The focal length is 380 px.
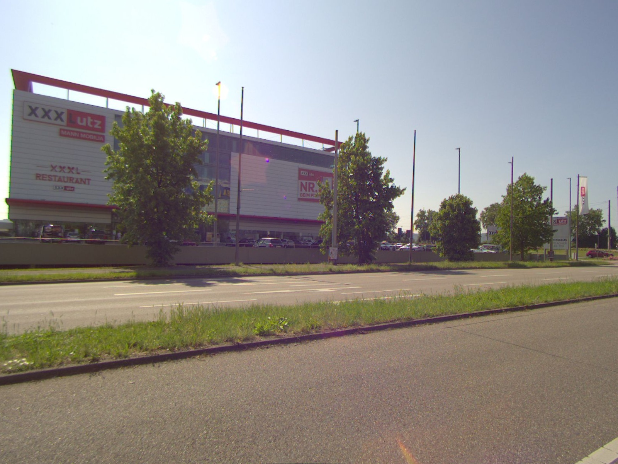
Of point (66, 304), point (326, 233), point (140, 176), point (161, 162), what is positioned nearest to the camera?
point (66, 304)

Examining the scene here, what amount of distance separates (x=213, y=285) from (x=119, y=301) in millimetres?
3829

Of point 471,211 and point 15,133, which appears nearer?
point 471,211

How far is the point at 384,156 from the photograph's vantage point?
3102 centimetres

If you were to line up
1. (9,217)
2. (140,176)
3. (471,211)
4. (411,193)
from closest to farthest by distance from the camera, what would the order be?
(140,176), (411,193), (471,211), (9,217)

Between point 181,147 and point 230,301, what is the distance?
1809cm

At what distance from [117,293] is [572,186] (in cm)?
5882

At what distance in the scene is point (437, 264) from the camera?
91.8 feet

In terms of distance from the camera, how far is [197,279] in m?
15.3

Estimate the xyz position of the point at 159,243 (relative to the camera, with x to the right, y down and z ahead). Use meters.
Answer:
(-8.83, 0.68, 22.39)

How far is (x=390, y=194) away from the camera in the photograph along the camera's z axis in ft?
97.9

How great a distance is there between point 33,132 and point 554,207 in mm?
80751

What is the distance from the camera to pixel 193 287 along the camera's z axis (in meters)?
12.5

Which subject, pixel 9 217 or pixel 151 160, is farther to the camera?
pixel 9 217

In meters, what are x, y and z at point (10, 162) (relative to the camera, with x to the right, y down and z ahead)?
(-50.85, -11.33, 64.25)

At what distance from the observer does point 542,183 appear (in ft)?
150

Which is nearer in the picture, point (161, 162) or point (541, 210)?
point (161, 162)

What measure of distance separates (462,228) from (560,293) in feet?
95.5

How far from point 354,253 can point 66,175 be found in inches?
2409

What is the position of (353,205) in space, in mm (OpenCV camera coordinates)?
(4056, -2319, 34595)

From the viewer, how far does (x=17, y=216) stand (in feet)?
212

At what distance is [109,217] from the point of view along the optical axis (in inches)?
2860

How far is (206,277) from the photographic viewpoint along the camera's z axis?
54.1 feet
